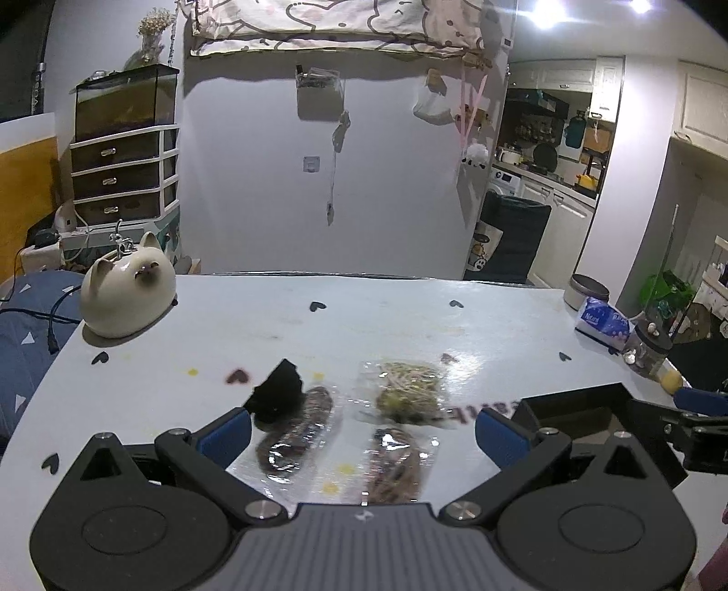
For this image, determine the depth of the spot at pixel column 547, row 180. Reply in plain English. From where the picture was taken, the spot at pixel column 547, row 180 is about 2076 mm away.
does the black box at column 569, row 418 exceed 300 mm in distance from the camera Yes.
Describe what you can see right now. My black gripper is in front of a white table holding some clear plastic packets, an open black box and a cream animal-shaped container, with a pale wall and a kitchen area behind.
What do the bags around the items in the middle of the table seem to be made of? Clear plastic
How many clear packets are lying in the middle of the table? There are three clear packets in the middle of the table.
